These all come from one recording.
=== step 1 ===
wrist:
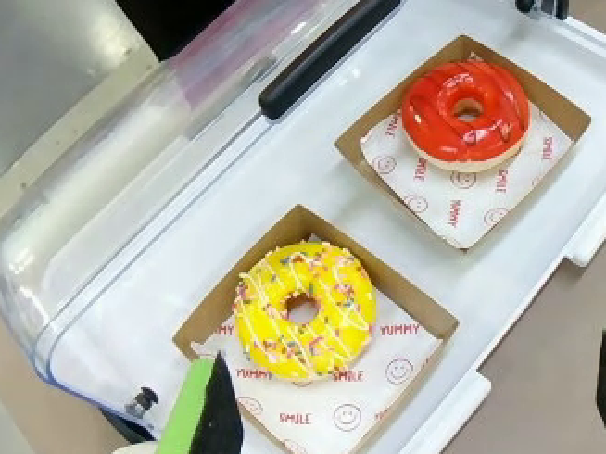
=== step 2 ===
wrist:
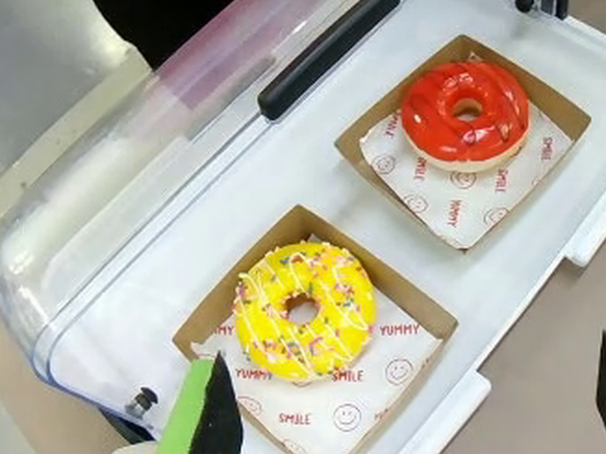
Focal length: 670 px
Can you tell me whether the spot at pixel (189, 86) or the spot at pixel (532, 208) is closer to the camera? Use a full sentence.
Comparing the spot at pixel (189, 86) with the spot at pixel (532, 208), the nearer to the camera is the spot at pixel (189, 86).

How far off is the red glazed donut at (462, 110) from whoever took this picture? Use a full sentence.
The z-distance from the camera to the red glazed donut at (462, 110) is 0.481 m.

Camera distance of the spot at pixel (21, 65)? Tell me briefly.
The depth of the spot at pixel (21, 65) is 2.006 m.

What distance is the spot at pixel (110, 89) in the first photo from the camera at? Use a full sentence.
The spot at pixel (110, 89) in the first photo is at a depth of 1.846 m.

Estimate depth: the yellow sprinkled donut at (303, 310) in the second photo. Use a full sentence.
The yellow sprinkled donut at (303, 310) in the second photo lies at roughly 0.445 m from the camera.

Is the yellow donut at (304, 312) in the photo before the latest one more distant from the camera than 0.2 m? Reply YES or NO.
YES

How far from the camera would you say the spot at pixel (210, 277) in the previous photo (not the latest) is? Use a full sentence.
The spot at pixel (210, 277) in the previous photo (not the latest) lies at roughly 0.495 m from the camera.

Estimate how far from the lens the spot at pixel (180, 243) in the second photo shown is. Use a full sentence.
The distance from the camera to the spot at pixel (180, 243) in the second photo shown comes out to 0.512 m.

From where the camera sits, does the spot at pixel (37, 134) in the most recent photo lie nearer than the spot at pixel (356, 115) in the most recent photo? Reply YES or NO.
NO

